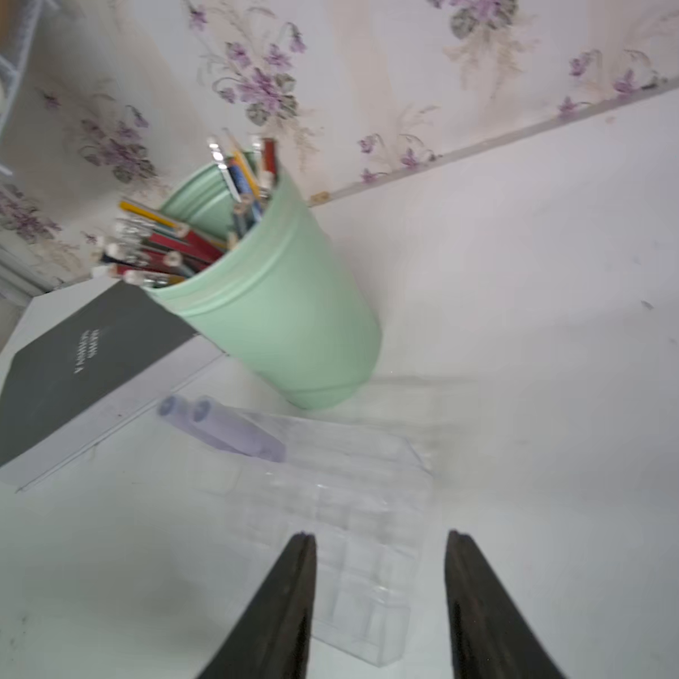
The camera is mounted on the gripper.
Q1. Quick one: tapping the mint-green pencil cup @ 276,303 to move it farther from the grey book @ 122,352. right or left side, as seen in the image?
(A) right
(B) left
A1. (B) left

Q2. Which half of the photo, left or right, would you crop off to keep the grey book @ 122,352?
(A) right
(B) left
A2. (A) right

